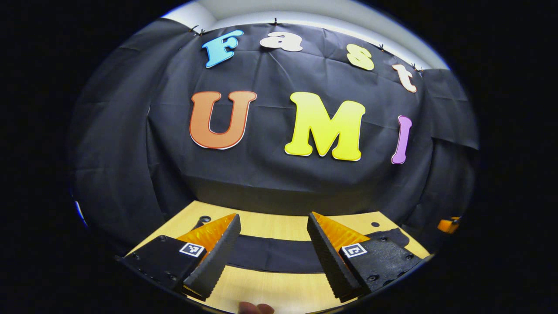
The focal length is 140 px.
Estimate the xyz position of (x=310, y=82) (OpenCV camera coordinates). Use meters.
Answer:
(0.141, -0.386, 0.511)

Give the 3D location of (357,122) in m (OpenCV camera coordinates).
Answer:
(0.358, -0.190, 0.534)

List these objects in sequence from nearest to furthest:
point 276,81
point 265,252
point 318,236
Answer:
point 318,236, point 265,252, point 276,81

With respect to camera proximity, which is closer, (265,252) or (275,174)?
(265,252)

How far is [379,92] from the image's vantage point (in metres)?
0.474

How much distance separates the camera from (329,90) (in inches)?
20.14

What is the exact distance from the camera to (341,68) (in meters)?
0.480

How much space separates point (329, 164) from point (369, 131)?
0.883ft

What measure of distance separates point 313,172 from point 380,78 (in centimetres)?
69.9

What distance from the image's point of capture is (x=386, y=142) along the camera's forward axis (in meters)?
0.515

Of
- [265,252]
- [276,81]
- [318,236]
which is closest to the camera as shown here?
[318,236]

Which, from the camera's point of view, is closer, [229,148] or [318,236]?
[318,236]

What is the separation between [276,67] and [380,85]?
1.775 ft

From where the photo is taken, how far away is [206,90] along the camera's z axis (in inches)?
21.04

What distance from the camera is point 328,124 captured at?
0.544m

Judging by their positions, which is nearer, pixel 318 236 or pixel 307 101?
pixel 318 236

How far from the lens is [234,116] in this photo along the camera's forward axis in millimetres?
554

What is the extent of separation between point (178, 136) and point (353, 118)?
2.728 ft

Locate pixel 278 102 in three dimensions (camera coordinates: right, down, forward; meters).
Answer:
(0.001, -0.273, 0.542)

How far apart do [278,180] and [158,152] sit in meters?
0.660

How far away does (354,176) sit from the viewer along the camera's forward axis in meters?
0.586

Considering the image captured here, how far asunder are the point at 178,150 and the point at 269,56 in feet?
2.249

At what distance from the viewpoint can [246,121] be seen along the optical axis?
1.831 ft
